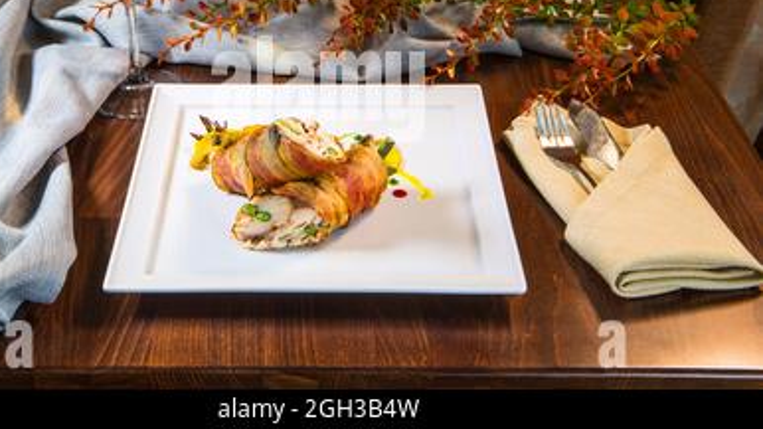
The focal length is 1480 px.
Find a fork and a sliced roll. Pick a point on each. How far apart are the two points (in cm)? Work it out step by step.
Fork: at (560, 143), depth ≈ 105.0 cm
Sliced roll: at (275, 157), depth ≈ 96.0 cm
Offset across the image ≈ 19.9 cm
Depth offset = 105.0 - 96.0 = 9.0 cm
Distance = √(offset across the image² + depth offset²) = √(19.9² + 9.0²) = 21.8 cm
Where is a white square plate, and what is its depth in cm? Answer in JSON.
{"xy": [354, 254], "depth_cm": 95.0}
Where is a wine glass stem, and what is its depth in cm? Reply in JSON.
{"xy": [131, 28], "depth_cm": 111.7}
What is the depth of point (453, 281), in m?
0.921
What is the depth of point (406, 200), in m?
0.997
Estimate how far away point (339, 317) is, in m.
0.921
